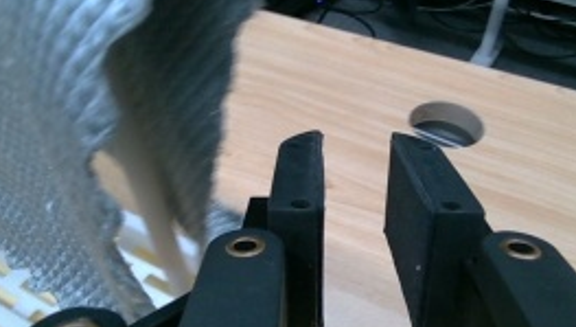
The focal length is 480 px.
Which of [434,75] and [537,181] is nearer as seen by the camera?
[537,181]

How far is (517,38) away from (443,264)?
5.920 feet

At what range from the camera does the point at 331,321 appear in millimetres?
212

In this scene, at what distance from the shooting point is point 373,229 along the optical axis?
249 mm

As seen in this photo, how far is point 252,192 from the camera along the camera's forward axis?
27.0cm

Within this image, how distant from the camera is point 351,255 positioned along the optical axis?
0.778 feet

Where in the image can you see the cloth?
(18, 60)

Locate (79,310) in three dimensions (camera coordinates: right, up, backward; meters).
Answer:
(-0.027, -0.019, -0.063)

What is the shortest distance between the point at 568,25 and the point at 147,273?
1910 millimetres

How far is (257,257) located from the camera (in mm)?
70

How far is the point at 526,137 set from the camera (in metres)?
0.300

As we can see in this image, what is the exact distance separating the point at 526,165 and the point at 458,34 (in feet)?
5.077

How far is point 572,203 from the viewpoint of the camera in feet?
0.845

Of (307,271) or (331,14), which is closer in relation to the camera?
(307,271)

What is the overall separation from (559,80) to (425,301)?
1626 mm

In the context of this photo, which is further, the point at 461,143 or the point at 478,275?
the point at 461,143

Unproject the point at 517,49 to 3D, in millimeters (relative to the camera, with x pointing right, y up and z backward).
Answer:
(793, 393, -1584)

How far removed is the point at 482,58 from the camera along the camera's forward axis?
4.853 ft
